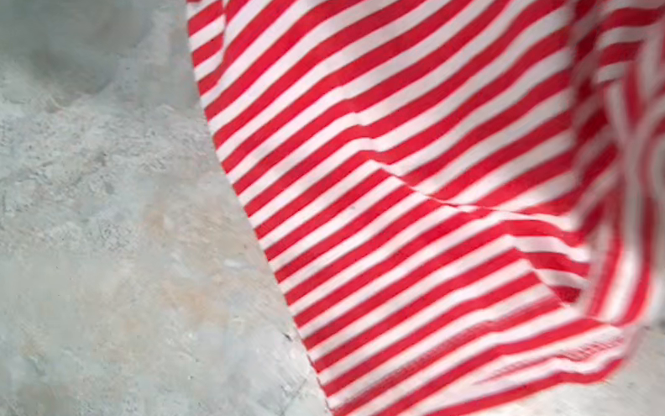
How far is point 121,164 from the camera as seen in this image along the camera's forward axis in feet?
0.898

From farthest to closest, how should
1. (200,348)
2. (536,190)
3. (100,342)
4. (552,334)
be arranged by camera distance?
(100,342) > (200,348) > (552,334) > (536,190)

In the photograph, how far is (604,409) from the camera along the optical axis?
0.200 m

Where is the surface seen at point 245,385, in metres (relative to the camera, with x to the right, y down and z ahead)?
(-0.036, 0.073, 0.262)

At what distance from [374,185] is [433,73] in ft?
0.161

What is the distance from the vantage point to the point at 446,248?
213 millimetres

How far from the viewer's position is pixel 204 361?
0.270 m

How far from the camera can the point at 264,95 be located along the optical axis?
22.6cm

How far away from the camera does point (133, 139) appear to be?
0.269 metres

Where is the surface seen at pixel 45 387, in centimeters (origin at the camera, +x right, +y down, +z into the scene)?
(-14.2, 8.5, 31.2)

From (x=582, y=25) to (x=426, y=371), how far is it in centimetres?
13.4

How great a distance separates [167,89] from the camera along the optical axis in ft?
0.845

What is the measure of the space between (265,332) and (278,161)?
72 millimetres

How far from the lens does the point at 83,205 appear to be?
286mm

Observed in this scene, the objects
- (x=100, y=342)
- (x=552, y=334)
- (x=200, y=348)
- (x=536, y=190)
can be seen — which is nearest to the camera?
(x=536, y=190)

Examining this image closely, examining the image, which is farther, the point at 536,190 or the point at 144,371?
the point at 144,371

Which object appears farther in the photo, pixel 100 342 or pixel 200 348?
pixel 100 342

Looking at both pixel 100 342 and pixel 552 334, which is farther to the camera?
pixel 100 342

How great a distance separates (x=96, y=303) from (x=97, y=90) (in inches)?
3.76

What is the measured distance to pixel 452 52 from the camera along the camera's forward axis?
7.33 inches

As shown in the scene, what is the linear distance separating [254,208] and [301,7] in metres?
0.080

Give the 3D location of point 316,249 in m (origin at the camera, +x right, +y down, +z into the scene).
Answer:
(-0.004, 0.015, 0.235)

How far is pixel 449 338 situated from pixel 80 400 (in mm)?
194
